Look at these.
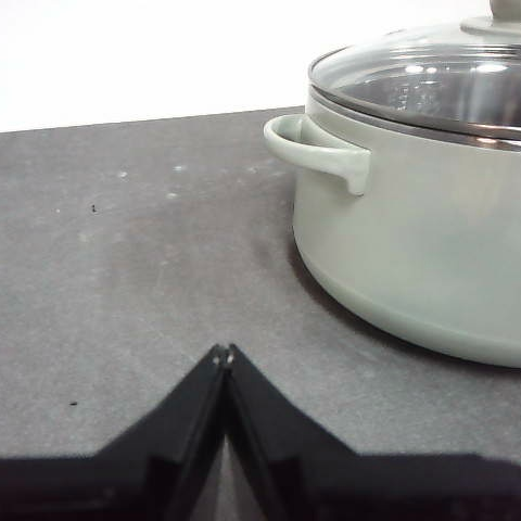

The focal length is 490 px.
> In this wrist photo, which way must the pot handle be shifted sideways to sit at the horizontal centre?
left
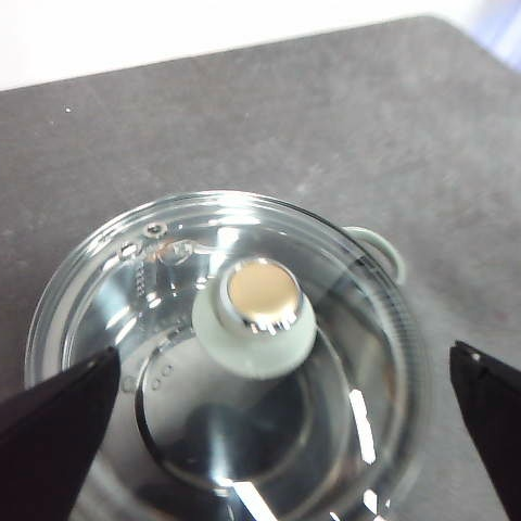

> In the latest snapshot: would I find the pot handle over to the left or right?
right
